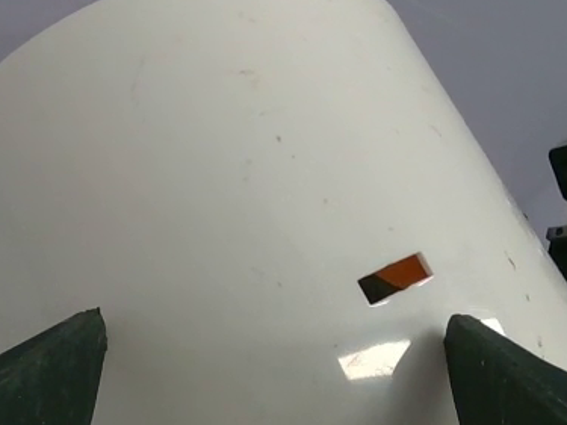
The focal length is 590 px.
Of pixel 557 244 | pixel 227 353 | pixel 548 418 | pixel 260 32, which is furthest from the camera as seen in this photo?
pixel 557 244

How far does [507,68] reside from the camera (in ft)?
1.607

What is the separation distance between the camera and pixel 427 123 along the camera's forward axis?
0.166 m

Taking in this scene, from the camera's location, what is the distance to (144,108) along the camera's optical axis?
141 mm

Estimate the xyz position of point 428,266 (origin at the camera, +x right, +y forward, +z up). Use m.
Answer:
(0.035, 0.141, -0.013)

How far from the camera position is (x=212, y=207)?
13.5cm

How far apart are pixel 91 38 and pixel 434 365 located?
112 millimetres

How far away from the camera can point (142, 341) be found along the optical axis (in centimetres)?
13.2

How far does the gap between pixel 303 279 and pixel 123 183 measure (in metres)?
0.047

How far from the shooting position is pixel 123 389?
131 millimetres

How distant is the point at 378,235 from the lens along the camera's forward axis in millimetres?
139

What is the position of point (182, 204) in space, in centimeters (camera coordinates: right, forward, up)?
(-2.3, 13.6, 0.2)

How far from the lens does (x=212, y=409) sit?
127 millimetres

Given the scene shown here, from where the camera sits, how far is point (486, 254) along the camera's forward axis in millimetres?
152

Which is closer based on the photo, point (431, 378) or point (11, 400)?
point (11, 400)

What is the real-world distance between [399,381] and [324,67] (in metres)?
0.080

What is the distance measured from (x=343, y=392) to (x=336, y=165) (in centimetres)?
5.3

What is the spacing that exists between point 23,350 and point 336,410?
0.065 m

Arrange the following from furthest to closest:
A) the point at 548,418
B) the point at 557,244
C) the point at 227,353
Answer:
the point at 557,244 → the point at 227,353 → the point at 548,418

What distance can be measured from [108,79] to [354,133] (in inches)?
2.38

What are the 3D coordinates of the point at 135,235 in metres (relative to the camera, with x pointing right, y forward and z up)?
(-0.034, 0.136, -0.005)

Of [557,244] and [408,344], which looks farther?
[557,244]
